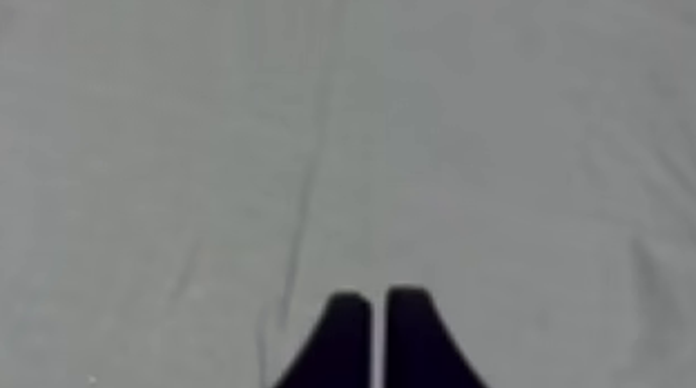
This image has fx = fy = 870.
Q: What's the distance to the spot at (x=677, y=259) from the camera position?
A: 361 mm
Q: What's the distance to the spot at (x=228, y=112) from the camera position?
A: 367 mm
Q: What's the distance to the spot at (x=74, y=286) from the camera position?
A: 301 mm
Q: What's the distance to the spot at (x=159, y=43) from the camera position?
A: 385 mm
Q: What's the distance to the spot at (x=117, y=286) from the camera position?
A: 304 mm
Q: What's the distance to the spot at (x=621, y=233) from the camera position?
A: 364 mm
